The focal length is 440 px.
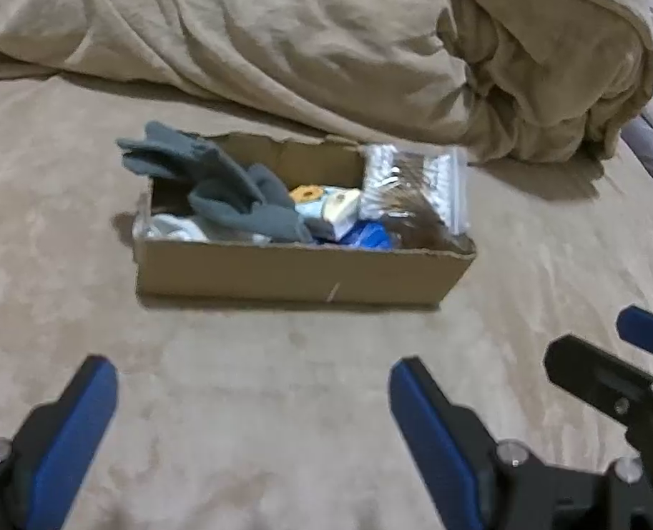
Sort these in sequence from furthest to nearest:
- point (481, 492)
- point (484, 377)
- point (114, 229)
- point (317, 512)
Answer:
point (484, 377) > point (114, 229) > point (317, 512) > point (481, 492)

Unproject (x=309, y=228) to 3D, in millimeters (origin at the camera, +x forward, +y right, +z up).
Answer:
(350, -14, 29)

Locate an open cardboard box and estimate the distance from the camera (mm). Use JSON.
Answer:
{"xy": [297, 278], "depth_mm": 306}

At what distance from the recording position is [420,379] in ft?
0.36

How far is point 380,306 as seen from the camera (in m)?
0.36

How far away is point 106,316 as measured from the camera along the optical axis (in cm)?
27.2

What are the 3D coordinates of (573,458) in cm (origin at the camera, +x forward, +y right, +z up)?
(33.9, 24.1, -17.9)

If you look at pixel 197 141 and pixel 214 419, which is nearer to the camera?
pixel 214 419

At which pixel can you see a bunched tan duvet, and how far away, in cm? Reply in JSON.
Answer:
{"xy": [254, 18], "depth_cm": 42.3}

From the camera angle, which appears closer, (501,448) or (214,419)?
(501,448)

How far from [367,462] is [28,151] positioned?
0.40 metres

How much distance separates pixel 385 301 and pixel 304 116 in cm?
24.9

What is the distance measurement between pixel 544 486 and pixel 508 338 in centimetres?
34.9

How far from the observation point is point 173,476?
0.760ft

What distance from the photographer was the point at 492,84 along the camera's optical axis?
22.58 inches

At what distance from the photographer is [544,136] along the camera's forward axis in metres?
0.66

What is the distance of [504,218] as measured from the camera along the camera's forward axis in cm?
53.1

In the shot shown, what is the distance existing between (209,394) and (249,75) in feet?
1.13

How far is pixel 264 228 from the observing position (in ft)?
0.93
